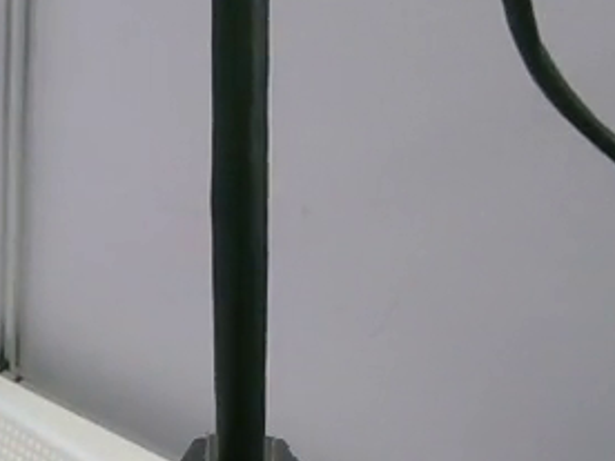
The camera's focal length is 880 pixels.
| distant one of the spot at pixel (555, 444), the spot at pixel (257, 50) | the spot at pixel (555, 444) |
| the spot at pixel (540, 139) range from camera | 31.1 in |
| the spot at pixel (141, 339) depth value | 41.8 in |
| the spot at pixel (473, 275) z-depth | 33.7 in |
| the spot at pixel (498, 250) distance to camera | 33.0 in |
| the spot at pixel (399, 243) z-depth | 34.6 in |
